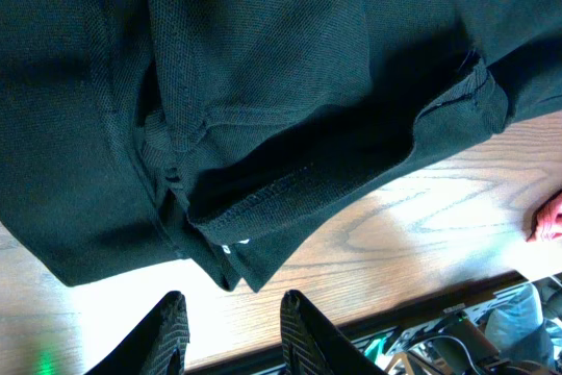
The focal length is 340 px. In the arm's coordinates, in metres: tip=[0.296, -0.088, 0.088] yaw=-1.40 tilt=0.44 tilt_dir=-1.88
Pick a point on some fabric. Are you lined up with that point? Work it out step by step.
Fabric: at (173, 128)
Spot straight below the gripper: (167, 165)
Error right in the image ~ 0.003 m
Error up in the image ~ 0.020 m
Image right, in the arm's axes = (cos(yaw), sin(yaw)) = (cos(-1.40), sin(-1.40)) = (0.170, -0.985)
Image up, in the arm's axes = (-sin(yaw), cos(yaw)) = (0.985, 0.170)
Move = error right * image right + error up * image up = 0.003 * (0.170, -0.985) + 0.020 * (0.985, 0.170) = (0.020, 0.000) m
Goal = tip + move = (0.296, -0.088) + (0.020, 0.000) = (0.316, -0.088) m
Length of the move = sqrt(0.020**2 + 0.000**2) = 0.02000 m
Lined up (within 0.02 m)? 0.02000 >= 0.02, so no
